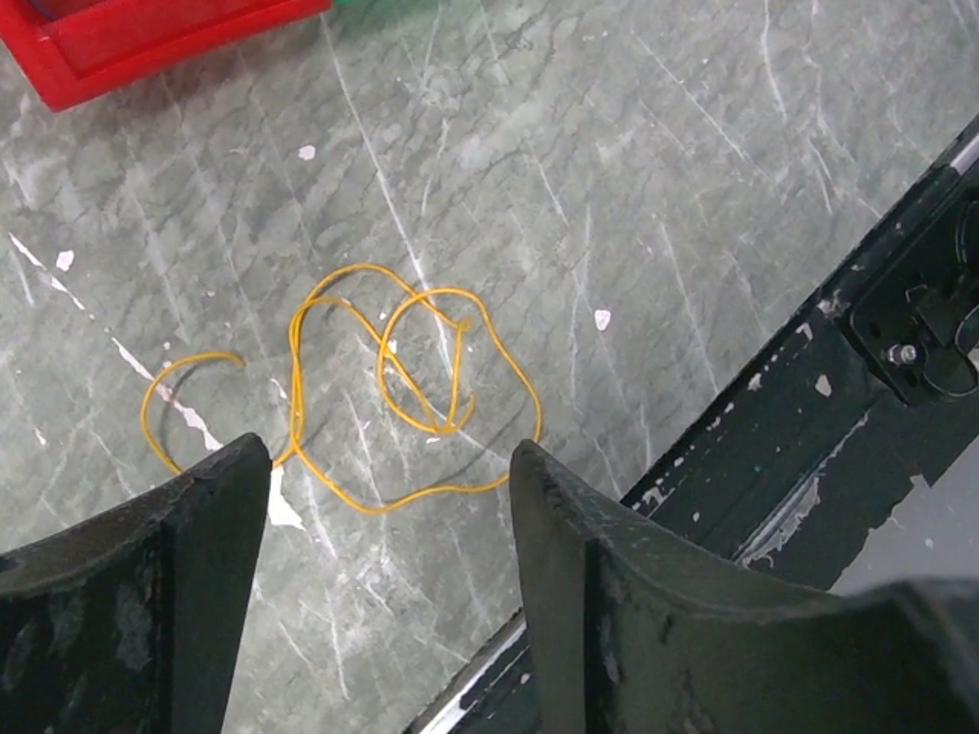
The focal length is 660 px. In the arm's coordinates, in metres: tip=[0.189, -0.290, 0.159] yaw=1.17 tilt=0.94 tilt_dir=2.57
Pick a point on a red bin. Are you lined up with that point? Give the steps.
Red bin: at (89, 45)
Spot straight below the gripper: (325, 421)
Error right in the picture ≈ -0.091 m
Error up in the picture ≈ 0.138 m
Picture right, in the arm's axes = (cos(yaw), sin(yaw)) = (cos(1.17), sin(1.17)) = (0.390, 0.921)
Picture up, in the arm's axes = (-sin(yaw), cos(yaw)) = (-0.921, 0.390)
Move = error right · picture right + error up · picture up = -0.091 · (0.390, 0.921) + 0.138 · (-0.921, 0.390) = (-0.163, -0.030) m
Target = tip + move = (0.189, -0.290) + (-0.163, -0.030) = (0.026, -0.320) m
Length of the move = √((-0.163)² + (-0.030)²) = 0.166 m
Lined up (within 0.02 m)? 0.166 ≥ 0.02, so no
